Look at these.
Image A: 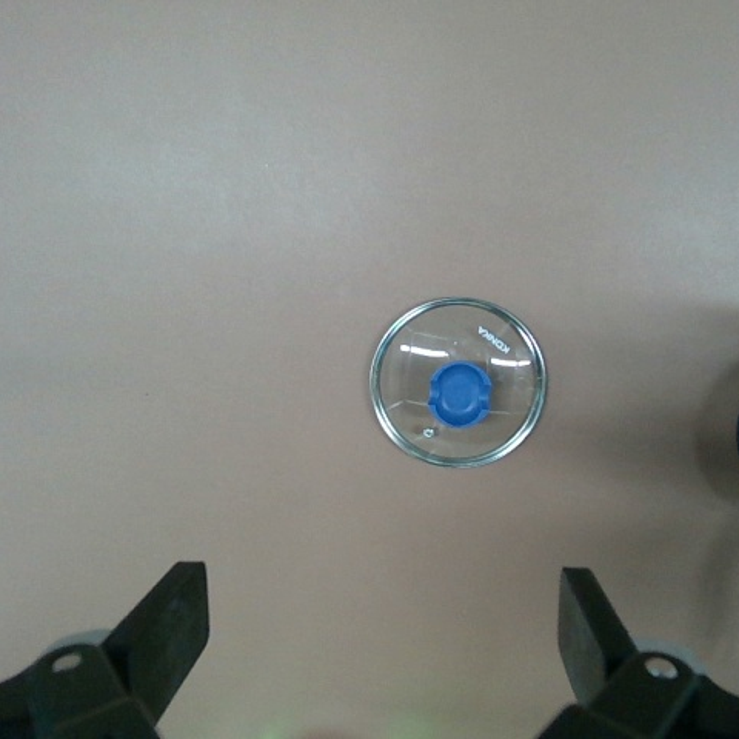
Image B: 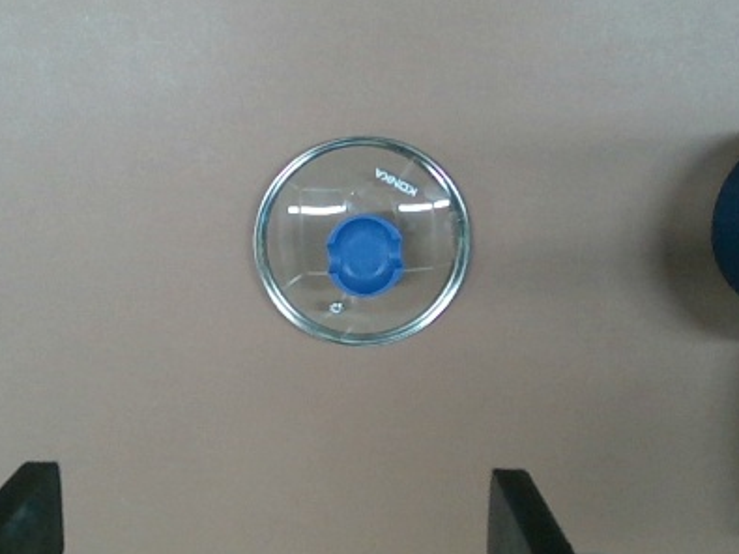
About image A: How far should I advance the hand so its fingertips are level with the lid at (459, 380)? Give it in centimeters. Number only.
37.3

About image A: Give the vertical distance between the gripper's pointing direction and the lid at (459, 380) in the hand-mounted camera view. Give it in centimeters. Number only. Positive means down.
-2.5

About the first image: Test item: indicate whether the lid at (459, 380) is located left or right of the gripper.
right

